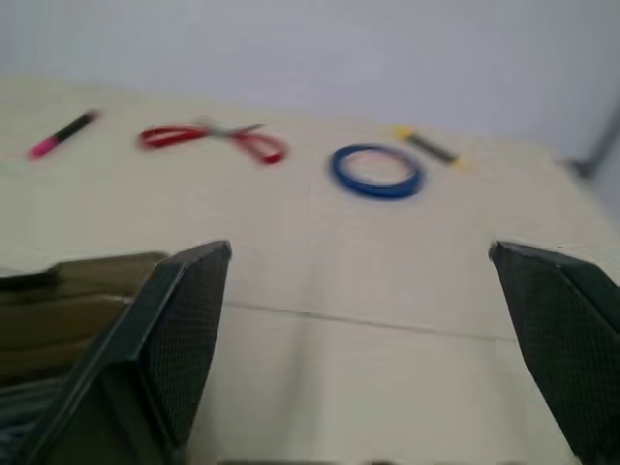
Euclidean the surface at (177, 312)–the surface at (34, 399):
20.4 centimetres
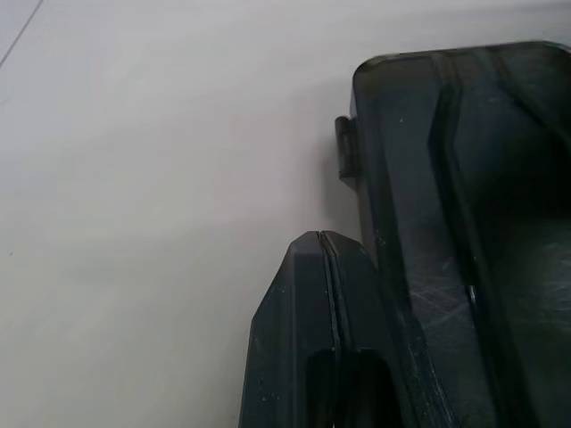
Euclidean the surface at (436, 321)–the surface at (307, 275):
3.2 centimetres
